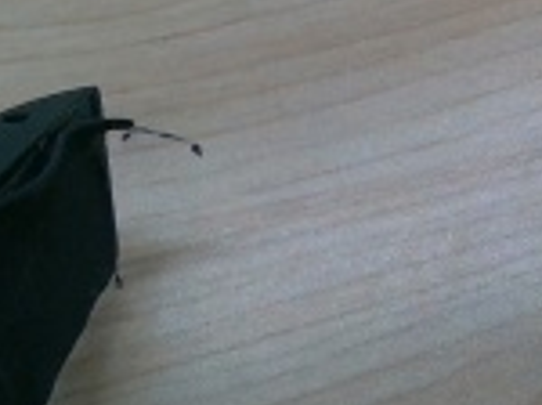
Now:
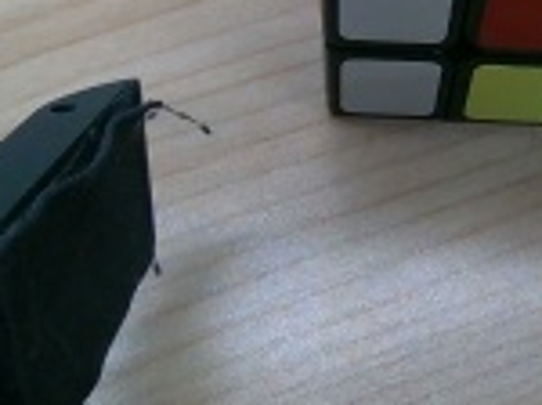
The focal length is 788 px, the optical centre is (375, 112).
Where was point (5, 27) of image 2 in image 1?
out of view
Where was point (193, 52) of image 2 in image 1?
out of view
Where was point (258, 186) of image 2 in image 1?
out of view
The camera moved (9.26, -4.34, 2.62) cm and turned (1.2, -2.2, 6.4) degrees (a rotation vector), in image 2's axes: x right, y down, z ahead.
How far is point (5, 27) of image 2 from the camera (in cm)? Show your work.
In image 1: out of view, so can't triangulate
Depth ≈ 13.4 cm
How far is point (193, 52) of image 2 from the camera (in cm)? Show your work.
In image 1: out of view, so can't triangulate
Depth ≈ 13.1 cm
